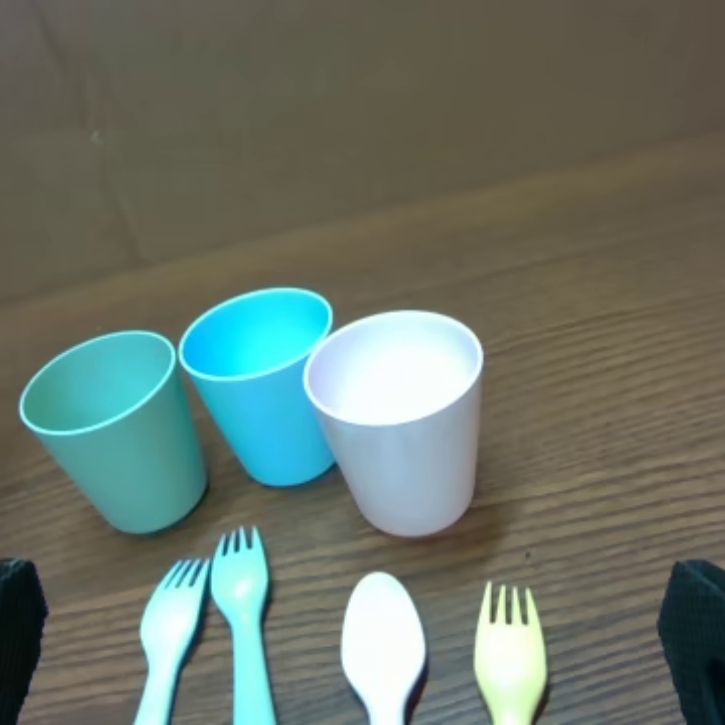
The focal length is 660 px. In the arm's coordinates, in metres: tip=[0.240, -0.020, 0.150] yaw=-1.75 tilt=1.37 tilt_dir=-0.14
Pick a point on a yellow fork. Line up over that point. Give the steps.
Yellow fork: at (512, 671)
Where the gripper would land: below the image
Offset right in the image ≈ 0.033 m
Offset up in the image ≈ 0.065 m
Image right, in the arm's axes = (cos(yaw), sin(yaw)) = (cos(-1.75), sin(-1.75)) = (-0.178, -0.984)
Image up, in the arm's axes = (-sin(yaw), cos(yaw)) = (0.984, -0.178)
Move = offset right × image right + offset up × image up = 0.033 × (-0.178, -0.984) + 0.065 × (0.984, -0.178) = (0.058, -0.044) m
New position = tip + move = (0.240, -0.020) + (0.058, -0.044) = (0.298, -0.064) m
Distance to move = √(0.058² + (-0.044)²) = 0.073 m
Lined up before the move (within 0.02 m)? 0.073 ≥ 0.02, so no
